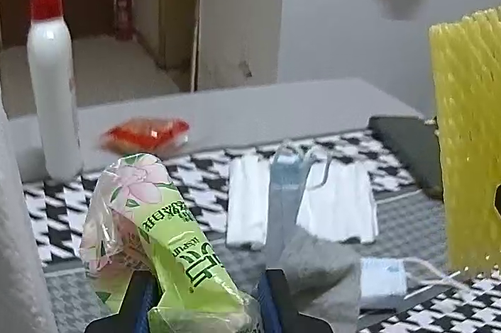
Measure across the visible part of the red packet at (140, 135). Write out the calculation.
True size ≈ 8.9 cm
Endpoints: (101, 137), (187, 134)
Size in pixels = sqrt((187 - 101)^2 + (137 - 134)^2) = 86 px
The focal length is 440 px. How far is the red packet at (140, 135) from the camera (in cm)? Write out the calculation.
Distance from the camera = focal length * true size / size in pixels = 440 * 8.9 / 86 = 45.5 cm
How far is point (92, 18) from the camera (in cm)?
362.5
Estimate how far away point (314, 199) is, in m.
0.370
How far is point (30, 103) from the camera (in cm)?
245.6
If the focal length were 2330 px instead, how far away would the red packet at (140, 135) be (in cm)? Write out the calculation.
Distance from the camera = focal length * true size / size in pixels = 2330 * 8.9 / 86 = 241.1 cm
